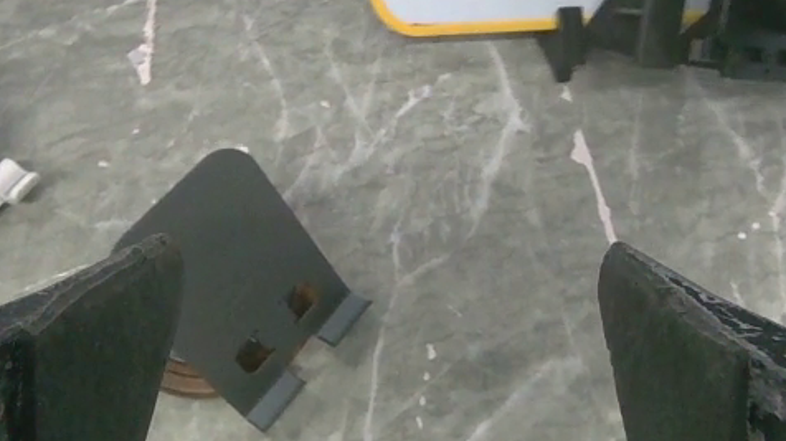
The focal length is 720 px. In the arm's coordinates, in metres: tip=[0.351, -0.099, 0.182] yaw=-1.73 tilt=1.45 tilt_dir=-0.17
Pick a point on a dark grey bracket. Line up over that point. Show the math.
Dark grey bracket: pixel (266, 296)
Where the gripper would land: (355, 432)
Gap right in the image ~ -0.039 m
Gap up in the image ~ 0.043 m
Image right, in the arm's axes = (cos(yaw), sin(yaw)) = (cos(-1.73), sin(-1.73)) = (-0.159, -0.987)
Image up, in the arm's axes = (-sin(yaw), cos(yaw)) = (0.987, -0.159)
Move = gap right * image right + gap up * image up = -0.039 * (-0.159, -0.987) + 0.043 * (0.987, -0.159) = (0.049, 0.032) m
Target = tip + move = (0.351, -0.099) + (0.049, 0.032) = (0.400, -0.067) m
Distance to move = sqrt(0.049**2 + 0.032**2) = 0.059 m
Already lined up (within 0.02 m)? 0.059 >= 0.02, so no
